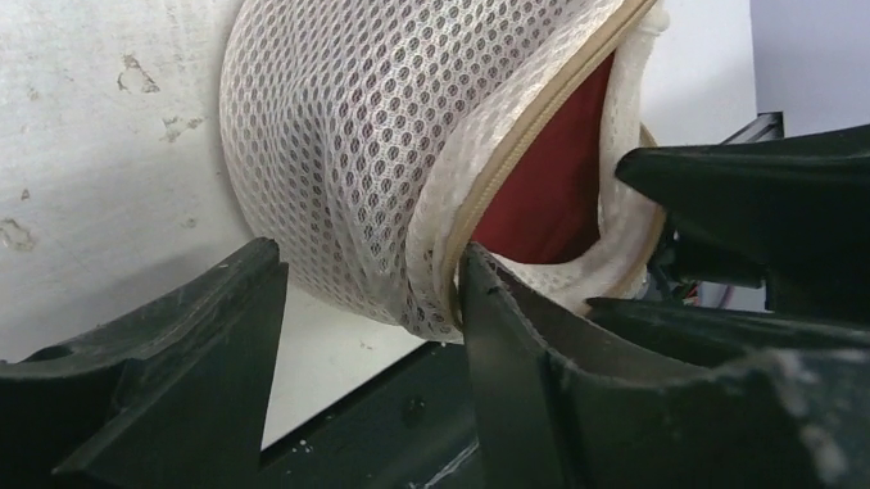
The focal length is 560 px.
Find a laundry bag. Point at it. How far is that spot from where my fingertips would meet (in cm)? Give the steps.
Where the fingertips would meet: at (368, 251), depth ≈ 14.9 cm
Laundry bag: at (385, 66), depth ≈ 14.3 cm
Forward = object depth - fingertip depth = 14.3 - 14.9 = -0.6 cm
Right of the fingertips ≈ 0.5 cm
Down from the fingertips ≈ -4.8 cm
Distance = √(forward² + right² + down²) = √((-0.6)² + 0.5² + (-4.8)²) = 4.9 cm
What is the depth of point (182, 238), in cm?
19.2
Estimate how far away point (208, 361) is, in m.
0.086
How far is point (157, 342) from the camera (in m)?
0.079
